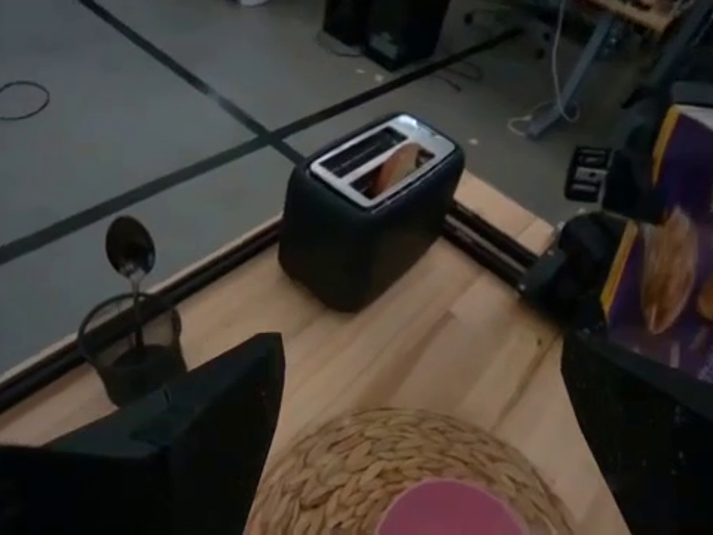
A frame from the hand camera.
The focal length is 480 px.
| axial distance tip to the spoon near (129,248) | 33 centimetres |
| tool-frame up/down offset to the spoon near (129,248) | down 8 centimetres |
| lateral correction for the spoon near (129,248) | left 25 centimetres |
